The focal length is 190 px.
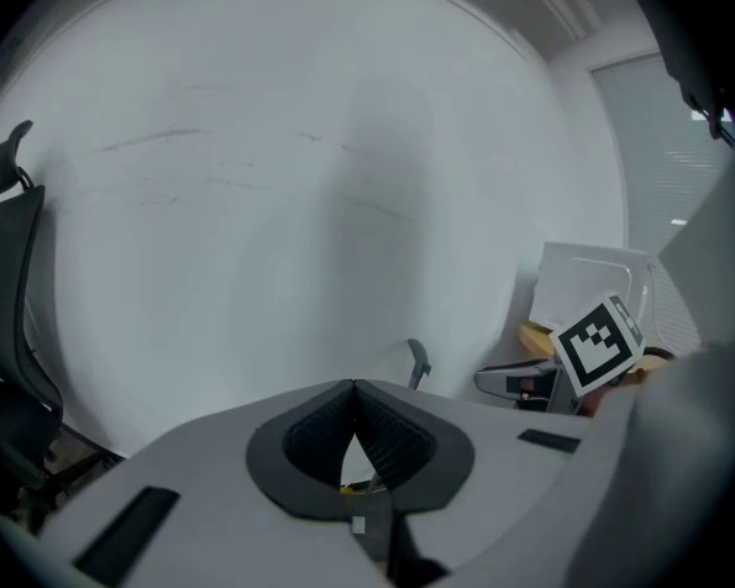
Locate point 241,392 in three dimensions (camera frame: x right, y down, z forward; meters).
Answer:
(-0.269, 0.216, 0.326)

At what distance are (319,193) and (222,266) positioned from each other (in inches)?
8.39

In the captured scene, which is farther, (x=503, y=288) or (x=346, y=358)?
(x=503, y=288)

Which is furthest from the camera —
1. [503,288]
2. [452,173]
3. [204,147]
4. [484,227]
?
[503,288]

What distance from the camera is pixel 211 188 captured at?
0.230 m

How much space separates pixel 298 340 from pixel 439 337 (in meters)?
0.338

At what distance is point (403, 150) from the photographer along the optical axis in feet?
1.047

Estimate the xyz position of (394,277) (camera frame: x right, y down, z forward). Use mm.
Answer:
(56, -34, 377)

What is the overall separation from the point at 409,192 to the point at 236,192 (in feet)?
1.062

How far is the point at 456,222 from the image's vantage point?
39.6 centimetres

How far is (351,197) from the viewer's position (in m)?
0.312

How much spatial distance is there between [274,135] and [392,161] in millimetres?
225

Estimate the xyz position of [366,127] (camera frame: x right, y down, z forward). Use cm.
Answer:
(0.2, -32.1, 28.6)

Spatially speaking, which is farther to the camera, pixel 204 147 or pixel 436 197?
pixel 436 197

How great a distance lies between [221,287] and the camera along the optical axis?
27.5 centimetres

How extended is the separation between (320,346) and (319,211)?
10.17 inches

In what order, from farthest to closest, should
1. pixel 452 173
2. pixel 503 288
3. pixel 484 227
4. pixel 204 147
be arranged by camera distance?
pixel 503 288 > pixel 484 227 > pixel 452 173 > pixel 204 147

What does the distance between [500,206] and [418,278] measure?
34.1cm

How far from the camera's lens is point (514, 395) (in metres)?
0.167

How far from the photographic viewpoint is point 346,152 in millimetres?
289

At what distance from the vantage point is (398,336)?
16.31 inches

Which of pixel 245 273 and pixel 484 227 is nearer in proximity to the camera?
pixel 245 273

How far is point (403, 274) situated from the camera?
1.252ft
